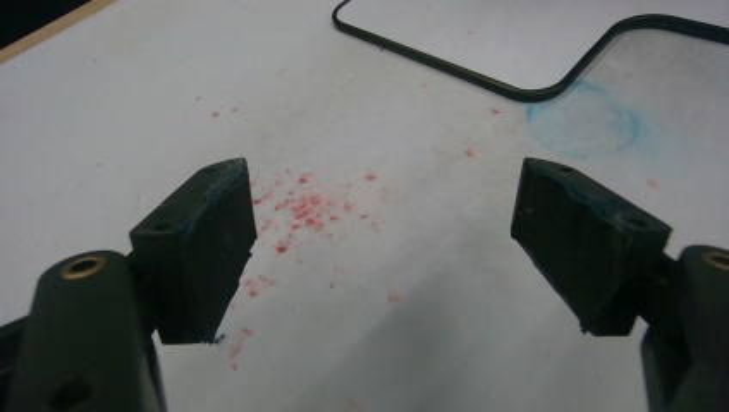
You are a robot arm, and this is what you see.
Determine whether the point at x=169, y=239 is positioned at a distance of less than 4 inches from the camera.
yes

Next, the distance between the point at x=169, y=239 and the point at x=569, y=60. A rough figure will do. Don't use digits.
eight inches

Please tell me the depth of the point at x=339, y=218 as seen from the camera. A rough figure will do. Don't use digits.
six inches

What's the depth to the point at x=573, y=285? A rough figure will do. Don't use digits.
three inches

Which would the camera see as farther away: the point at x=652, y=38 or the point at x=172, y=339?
the point at x=652, y=38

